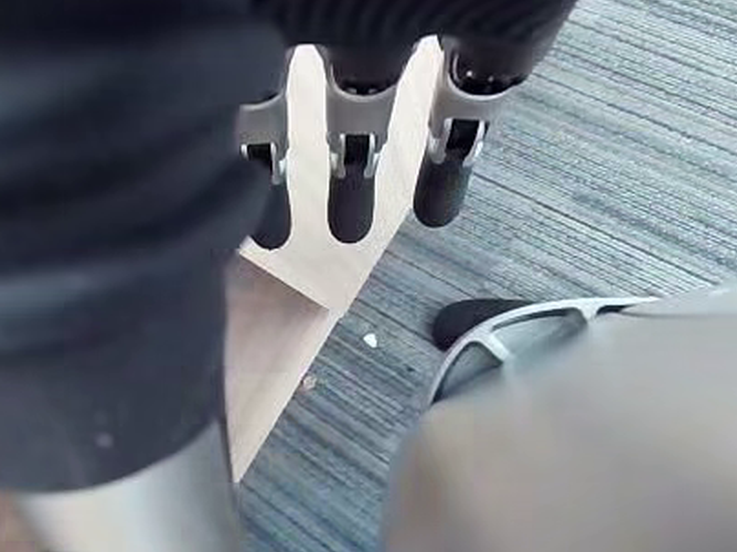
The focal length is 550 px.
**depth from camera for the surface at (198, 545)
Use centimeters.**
It's roughly 6.7 cm from the lens.

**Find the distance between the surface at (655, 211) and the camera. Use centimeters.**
The camera is 60.8 cm from the surface at (655, 211).

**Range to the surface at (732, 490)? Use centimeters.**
Approximately 11.3 cm.

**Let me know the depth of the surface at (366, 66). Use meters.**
Approximately 0.150 m.

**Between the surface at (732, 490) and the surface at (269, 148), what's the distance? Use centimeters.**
The distance is about 12.9 cm.

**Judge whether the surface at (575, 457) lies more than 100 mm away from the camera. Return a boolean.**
True

